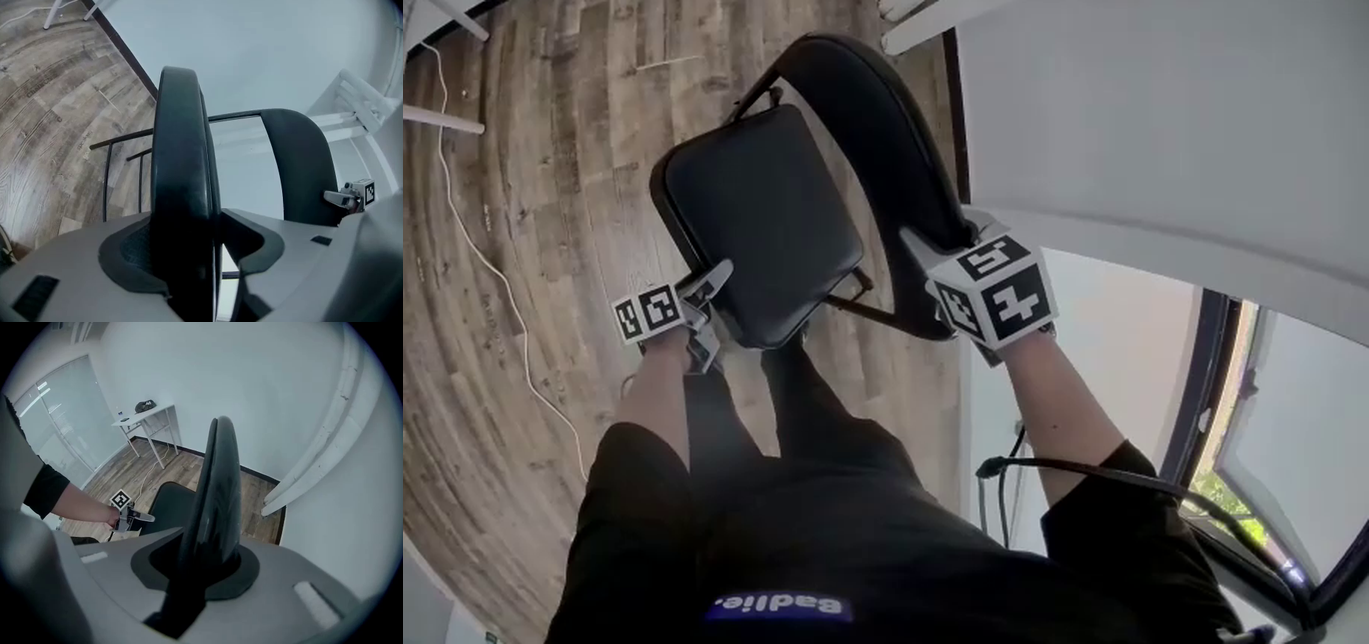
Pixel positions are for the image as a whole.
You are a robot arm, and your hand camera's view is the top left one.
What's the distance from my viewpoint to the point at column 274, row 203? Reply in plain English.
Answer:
Looking through the camera, the point at column 274, row 203 is about 78.7 cm away.
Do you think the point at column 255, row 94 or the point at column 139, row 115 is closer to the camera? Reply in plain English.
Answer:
Of the point at column 255, row 94 and the point at column 139, row 115, the one in front from the camera's view is the point at column 139, row 115.
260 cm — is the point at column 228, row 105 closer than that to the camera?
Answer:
yes
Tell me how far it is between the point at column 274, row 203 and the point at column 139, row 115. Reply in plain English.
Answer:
A string stretched from the point at column 274, row 203 to the point at column 139, row 115 would measure 130.3 cm.
